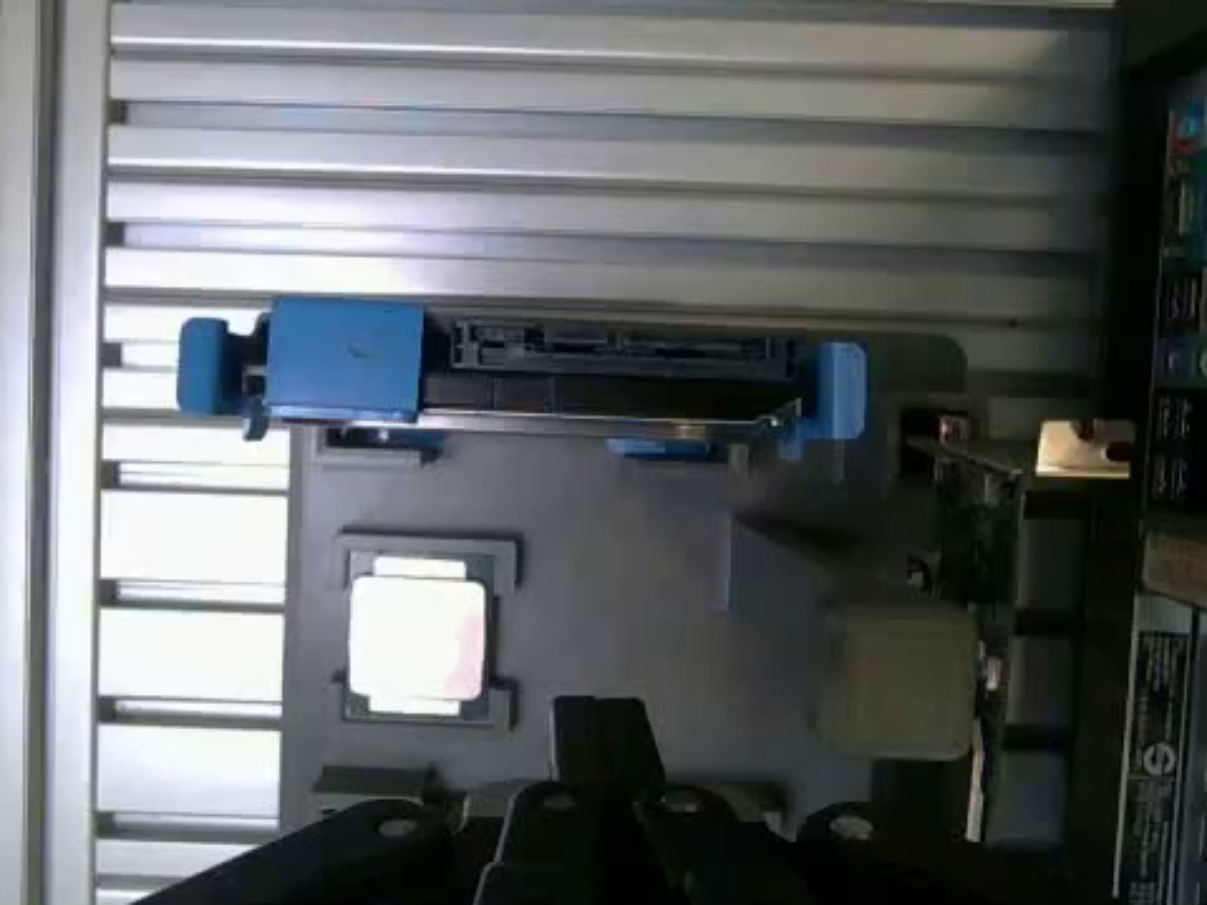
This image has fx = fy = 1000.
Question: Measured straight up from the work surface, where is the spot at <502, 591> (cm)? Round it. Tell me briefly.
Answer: The spot at <502, 591> is 2 cm above the work surface.

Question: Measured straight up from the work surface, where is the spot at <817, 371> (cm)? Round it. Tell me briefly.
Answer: Measured up from the work surface, the spot at <817, 371> is at 16 cm.

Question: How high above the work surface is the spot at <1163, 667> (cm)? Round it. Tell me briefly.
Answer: The spot at <1163, 667> is 2 cm above the work surface.

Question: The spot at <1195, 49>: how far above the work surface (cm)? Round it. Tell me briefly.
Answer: The spot at <1195, 49> is 4 cm above the work surface.

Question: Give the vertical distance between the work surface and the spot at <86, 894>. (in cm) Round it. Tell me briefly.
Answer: Measured up from the work surface, the spot at <86, 894> is at 0 cm.

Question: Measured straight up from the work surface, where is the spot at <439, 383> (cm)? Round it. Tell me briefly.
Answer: Relative to the work surface, the height of the spot at <439, 383> is 16 cm.

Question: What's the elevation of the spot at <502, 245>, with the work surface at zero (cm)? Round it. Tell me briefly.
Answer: Relative to the work surface, the height of the spot at <502, 245> is 0 cm.

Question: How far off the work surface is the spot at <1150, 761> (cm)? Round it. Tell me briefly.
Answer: Measured up from the work surface, the spot at <1150, 761> is at 2 cm.

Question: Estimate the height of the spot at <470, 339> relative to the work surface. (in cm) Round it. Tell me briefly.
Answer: Measured up from the work surface, the spot at <470, 339> is at 15 cm.

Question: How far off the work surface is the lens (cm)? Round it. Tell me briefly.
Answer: The lens's height over the work surface is 33 cm.

